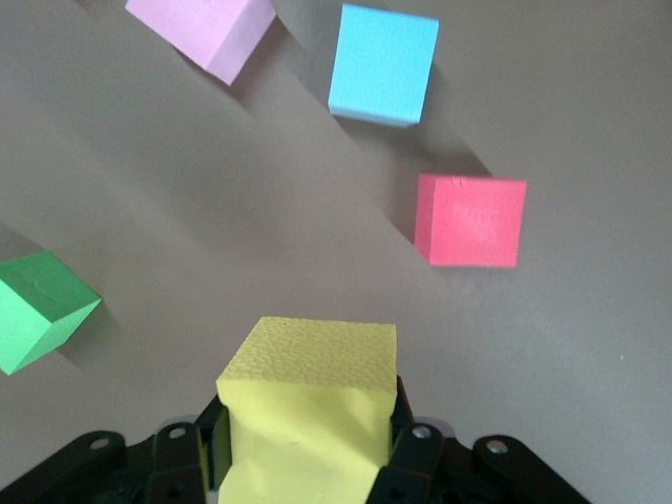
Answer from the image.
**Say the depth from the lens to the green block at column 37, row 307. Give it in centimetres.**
About 30.0 centimetres from the camera.

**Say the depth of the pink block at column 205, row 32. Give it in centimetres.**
About 25.0 centimetres from the camera.

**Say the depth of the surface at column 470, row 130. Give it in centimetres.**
About 31.9 centimetres from the camera.

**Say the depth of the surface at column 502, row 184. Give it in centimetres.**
About 27.0 centimetres from the camera.

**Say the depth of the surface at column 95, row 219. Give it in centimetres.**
About 34.0 centimetres from the camera.

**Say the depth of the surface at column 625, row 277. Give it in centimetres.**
About 34.6 centimetres from the camera.

